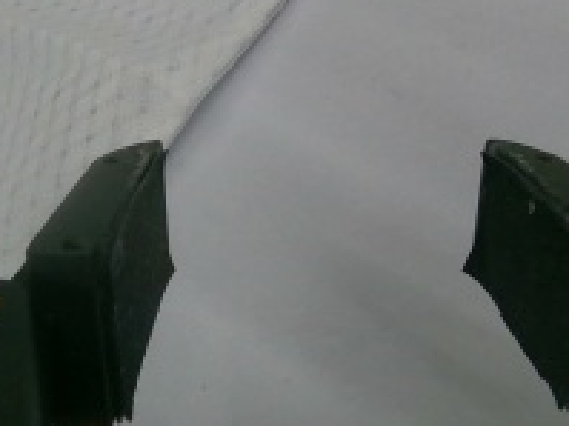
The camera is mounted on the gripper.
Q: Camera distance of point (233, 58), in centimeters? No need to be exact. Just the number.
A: 17
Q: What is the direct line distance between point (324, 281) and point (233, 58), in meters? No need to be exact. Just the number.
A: 0.07
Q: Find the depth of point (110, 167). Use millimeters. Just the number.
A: 92
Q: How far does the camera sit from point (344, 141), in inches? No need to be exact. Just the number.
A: 6
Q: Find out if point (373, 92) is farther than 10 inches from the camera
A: No.
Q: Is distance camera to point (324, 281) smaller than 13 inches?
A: Yes.
